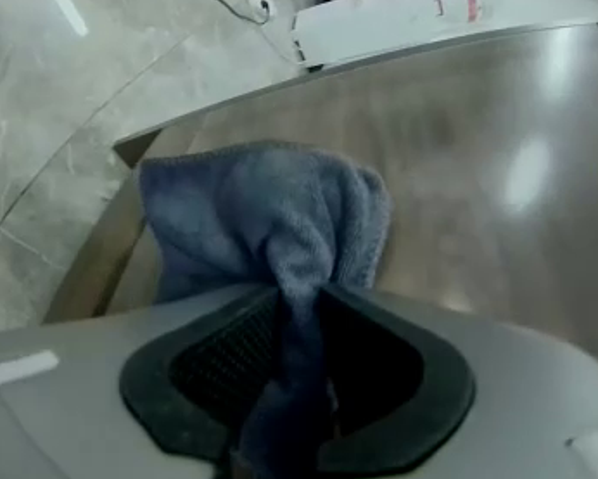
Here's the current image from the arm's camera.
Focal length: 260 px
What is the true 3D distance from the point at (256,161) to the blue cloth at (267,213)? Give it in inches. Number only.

1.0

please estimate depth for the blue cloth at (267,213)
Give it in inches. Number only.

4.3

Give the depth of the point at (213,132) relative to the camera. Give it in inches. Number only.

9.3

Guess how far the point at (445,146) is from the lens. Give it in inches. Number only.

5.1

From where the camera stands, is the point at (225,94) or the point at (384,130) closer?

point at (384,130)

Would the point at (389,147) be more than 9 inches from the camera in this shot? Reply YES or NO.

NO

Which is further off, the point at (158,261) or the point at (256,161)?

point at (158,261)

